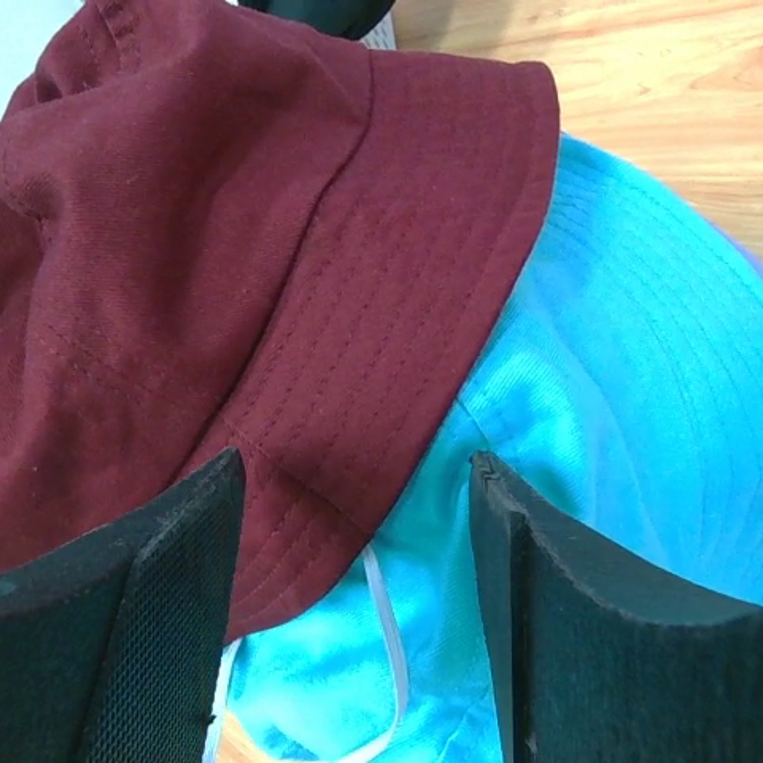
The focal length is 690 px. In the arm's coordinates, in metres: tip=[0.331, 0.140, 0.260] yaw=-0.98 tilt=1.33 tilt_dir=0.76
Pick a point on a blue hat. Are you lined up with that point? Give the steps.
Blue hat: at (652, 393)
Spot straight below the gripper: (362, 468)
Error right in the picture ≈ 0.051 m
Error up in the picture ≈ 0.026 m
Picture right, in the arm's axes = (cos(yaw), sin(yaw)) = (cos(-0.98), sin(-0.98)) = (0.557, -0.830)
Picture up, in the arm's axes = (-sin(yaw), cos(yaw)) = (0.830, 0.557)
Move = error right × picture right + error up × picture up = 0.051 × (0.557, -0.830) + 0.026 × (0.830, 0.557) = (0.050, -0.028) m
New position = tip + move = (0.331, 0.140) + (0.050, -0.028) = (0.381, 0.112) m
Distance to move = √(0.050² + (-0.028)²) = 0.057 m
Lined up (within 0.02 m)? 0.057 ≥ 0.02, so no
